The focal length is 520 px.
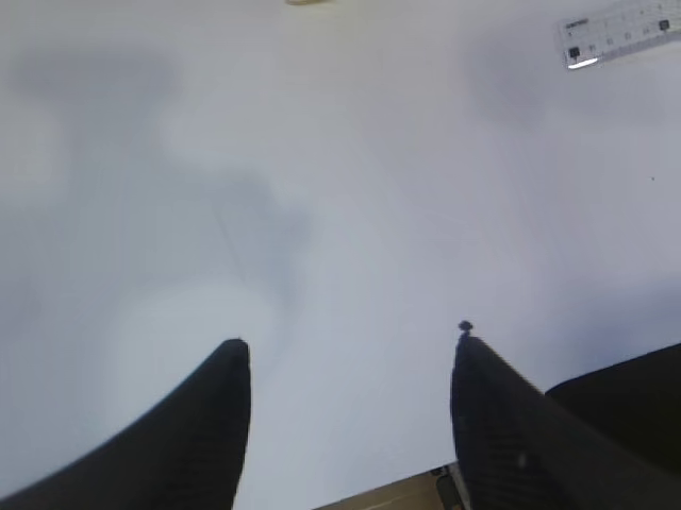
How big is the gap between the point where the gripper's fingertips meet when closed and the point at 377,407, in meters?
0.211

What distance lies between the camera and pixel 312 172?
0.317 metres

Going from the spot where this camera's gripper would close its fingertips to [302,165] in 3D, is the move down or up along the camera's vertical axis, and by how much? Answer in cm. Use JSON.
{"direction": "up", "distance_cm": 7.6}

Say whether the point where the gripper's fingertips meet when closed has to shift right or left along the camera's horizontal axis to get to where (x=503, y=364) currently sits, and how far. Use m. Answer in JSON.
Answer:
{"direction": "right", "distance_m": 0.030}

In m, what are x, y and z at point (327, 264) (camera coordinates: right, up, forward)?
(-0.008, -0.016, 0.317)

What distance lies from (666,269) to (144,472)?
32.2 centimetres

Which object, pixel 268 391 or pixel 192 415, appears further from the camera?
pixel 268 391

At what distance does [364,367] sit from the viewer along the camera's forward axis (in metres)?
0.318

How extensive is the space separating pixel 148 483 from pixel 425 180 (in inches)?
10.48

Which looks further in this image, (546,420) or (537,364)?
(537,364)

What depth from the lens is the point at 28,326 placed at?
328 millimetres

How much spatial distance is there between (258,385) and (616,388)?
0.213 m

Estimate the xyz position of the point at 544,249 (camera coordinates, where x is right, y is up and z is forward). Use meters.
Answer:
(0.120, -0.007, 0.311)

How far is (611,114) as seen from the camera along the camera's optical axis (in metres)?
0.308

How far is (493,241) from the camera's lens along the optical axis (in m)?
0.312

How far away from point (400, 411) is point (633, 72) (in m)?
0.242

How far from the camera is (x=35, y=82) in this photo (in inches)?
12.74

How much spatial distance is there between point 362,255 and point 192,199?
0.110m

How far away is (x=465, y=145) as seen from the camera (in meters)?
0.312

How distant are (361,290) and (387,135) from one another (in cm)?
9.5

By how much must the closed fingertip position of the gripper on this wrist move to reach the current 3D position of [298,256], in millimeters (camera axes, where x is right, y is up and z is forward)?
(-28, 20, 198)

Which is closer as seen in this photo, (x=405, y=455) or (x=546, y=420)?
(x=546, y=420)

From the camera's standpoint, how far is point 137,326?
0.325m

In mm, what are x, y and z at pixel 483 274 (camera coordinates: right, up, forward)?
(85, -22, 313)

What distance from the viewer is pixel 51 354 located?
328mm
